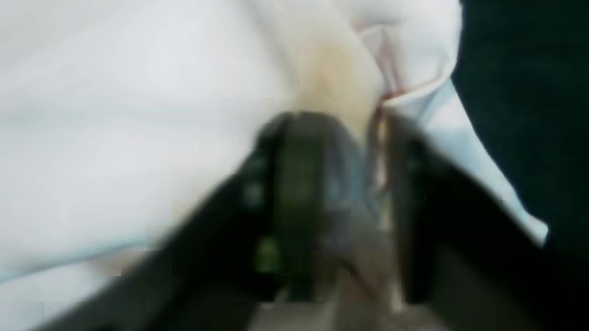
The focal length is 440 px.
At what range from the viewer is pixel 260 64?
135 millimetres

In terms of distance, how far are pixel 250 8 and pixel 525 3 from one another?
0.085 m

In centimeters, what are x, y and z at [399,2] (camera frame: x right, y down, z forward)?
(3.0, -4.6, 12.3)

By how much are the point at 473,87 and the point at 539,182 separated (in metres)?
0.040

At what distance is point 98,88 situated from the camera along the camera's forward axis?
0.144m

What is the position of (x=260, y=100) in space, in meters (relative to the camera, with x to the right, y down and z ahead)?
(-0.010, -0.019, 0.135)

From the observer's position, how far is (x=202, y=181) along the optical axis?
0.140 metres

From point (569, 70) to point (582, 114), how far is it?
0.015 m

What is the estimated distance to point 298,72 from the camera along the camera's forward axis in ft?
0.431

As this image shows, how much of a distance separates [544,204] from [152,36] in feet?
0.455

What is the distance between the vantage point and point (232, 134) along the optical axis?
13.7 centimetres

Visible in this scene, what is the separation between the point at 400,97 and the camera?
0.403 feet

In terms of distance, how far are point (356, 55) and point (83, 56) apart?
0.276ft

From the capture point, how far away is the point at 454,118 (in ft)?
0.442

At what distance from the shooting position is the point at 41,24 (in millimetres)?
151

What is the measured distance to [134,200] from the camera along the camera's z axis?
144 millimetres

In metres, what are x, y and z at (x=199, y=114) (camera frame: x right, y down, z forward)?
(-0.028, -0.015, 0.139)

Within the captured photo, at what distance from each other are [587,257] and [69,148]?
0.177 metres
